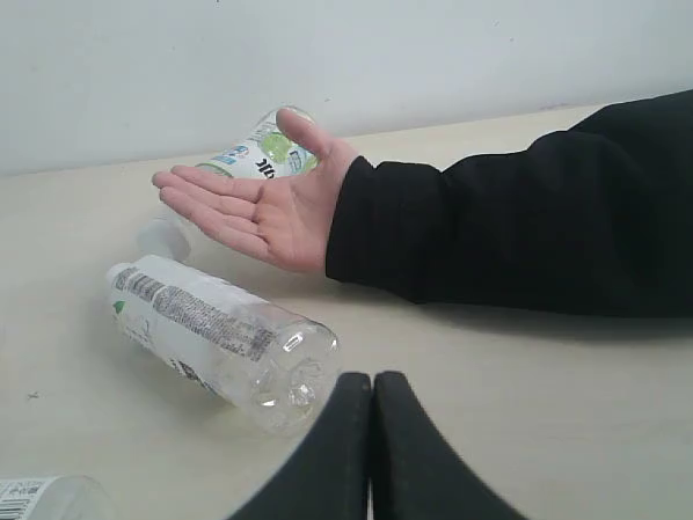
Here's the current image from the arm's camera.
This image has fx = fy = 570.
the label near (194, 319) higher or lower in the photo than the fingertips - Higher.
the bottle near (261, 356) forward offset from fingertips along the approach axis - 16 cm.
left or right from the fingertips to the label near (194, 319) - Left.
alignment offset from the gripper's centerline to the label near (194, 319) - Left 10 cm; down 8 cm.
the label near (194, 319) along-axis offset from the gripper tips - 20 cm.
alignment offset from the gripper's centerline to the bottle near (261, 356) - Left 5 cm; down 8 cm.
